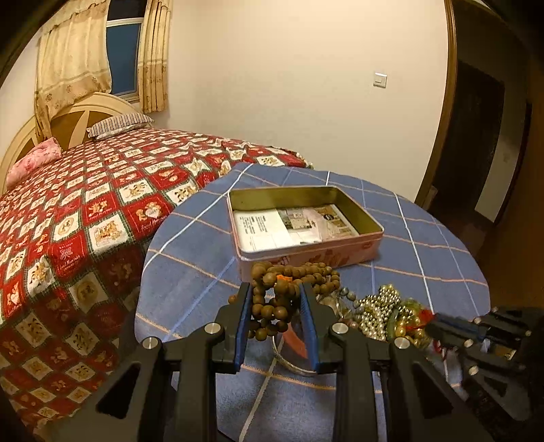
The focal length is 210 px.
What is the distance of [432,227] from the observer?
365 millimetres

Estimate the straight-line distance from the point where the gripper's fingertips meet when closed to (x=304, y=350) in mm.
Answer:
67

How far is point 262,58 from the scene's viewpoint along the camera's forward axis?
134.6 cm

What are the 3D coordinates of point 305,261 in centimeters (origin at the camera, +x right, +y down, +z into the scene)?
(3.6, 3.1, 24.0)

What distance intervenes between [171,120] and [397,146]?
2295mm

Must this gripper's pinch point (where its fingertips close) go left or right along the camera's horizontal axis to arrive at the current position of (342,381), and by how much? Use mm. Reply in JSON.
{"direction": "right", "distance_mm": 22}

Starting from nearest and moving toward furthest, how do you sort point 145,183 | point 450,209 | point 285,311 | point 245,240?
point 285,311 < point 245,240 < point 145,183 < point 450,209

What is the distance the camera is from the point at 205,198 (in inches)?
14.75

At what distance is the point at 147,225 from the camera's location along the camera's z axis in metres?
0.337

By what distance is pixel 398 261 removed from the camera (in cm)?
28.4

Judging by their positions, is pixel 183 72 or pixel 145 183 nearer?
pixel 145 183

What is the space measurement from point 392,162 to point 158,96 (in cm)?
225.3

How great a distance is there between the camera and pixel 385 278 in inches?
10.08

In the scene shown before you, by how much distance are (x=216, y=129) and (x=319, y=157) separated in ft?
4.168

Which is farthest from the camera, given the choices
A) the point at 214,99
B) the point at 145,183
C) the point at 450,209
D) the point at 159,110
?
the point at 214,99

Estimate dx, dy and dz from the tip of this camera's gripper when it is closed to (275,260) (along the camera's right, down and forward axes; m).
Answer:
(0.001, -0.006, 0.094)

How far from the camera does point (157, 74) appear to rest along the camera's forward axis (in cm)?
141.8

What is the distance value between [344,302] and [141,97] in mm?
2379

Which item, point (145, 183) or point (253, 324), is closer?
point (253, 324)

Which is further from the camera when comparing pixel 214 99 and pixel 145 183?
pixel 214 99

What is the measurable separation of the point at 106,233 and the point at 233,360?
1.218ft

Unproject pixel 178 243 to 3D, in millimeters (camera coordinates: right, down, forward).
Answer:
(-132, 13, 267)

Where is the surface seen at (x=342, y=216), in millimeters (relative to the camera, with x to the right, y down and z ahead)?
(123, -33, 365)

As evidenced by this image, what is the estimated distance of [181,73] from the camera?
1689 millimetres

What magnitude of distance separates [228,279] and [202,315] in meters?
0.059

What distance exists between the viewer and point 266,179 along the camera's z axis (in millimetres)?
449

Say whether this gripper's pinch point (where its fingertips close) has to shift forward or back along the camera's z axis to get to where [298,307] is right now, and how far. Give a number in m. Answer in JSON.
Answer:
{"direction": "back", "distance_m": 0.018}
